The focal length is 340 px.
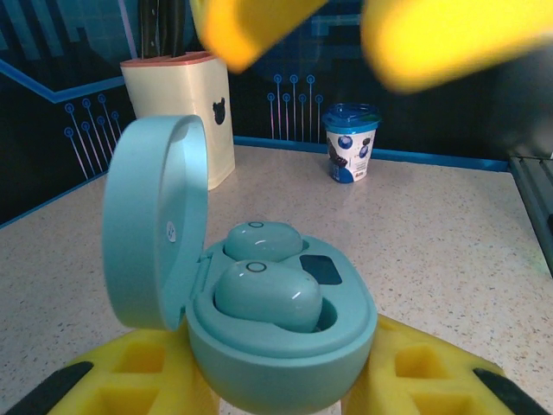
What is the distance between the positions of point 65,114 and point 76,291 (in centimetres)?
38.3

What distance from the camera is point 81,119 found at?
630 mm

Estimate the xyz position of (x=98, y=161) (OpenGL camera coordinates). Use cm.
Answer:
(-36.2, 9.3, -67.8)

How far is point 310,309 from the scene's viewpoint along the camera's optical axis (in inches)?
2.39

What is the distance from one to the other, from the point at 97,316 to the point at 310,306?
34.6 centimetres

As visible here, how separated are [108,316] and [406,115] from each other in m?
0.60

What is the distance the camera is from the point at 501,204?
1.549 ft

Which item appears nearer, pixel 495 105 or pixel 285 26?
pixel 285 26

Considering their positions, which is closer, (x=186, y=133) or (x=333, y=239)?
(x=186, y=133)

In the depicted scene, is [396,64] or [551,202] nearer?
[396,64]

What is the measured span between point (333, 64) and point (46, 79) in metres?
0.51

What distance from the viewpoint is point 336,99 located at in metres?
0.69

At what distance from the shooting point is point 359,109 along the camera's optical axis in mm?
526

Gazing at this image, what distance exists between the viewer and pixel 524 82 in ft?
1.80

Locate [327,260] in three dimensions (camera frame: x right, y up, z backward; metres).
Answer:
(0.012, -0.013, -0.083)

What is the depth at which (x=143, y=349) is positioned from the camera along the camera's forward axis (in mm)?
67

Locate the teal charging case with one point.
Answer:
(281,337)

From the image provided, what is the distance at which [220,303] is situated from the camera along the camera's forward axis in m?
0.06
